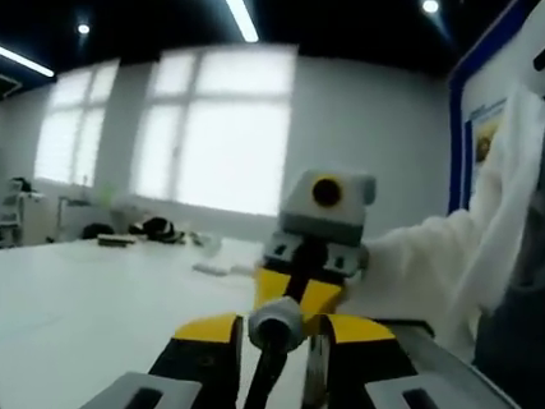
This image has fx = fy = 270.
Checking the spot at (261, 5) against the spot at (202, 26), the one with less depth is the spot at (261, 5).
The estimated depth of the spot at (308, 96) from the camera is 2.42 metres.
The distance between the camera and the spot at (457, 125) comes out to 2.00 metres.
